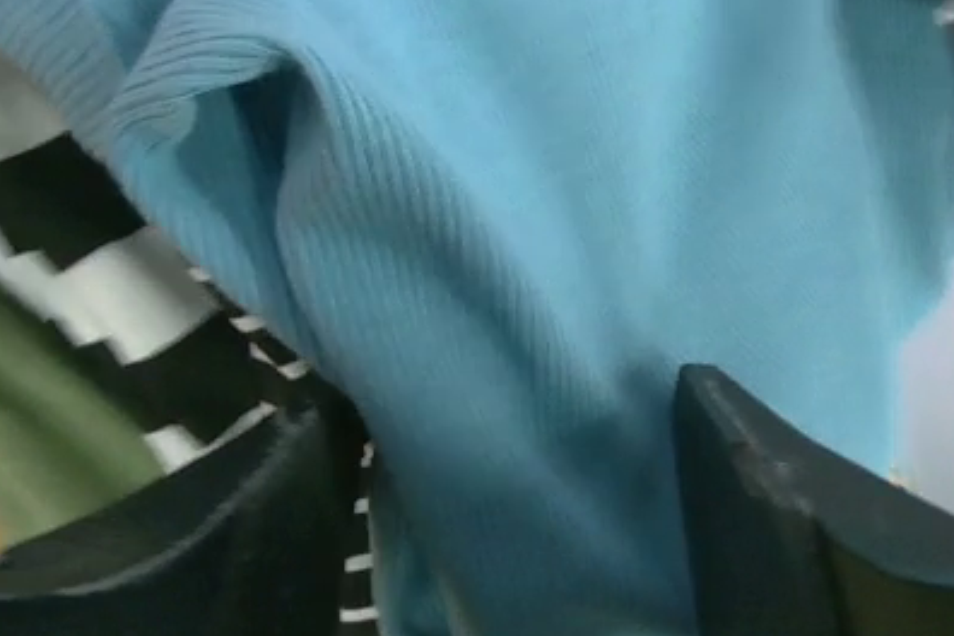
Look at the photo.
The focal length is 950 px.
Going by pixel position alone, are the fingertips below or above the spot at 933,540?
above
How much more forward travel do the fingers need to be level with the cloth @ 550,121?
roughly 21 mm
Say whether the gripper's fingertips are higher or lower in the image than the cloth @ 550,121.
lower
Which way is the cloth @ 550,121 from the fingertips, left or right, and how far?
4 mm to the right
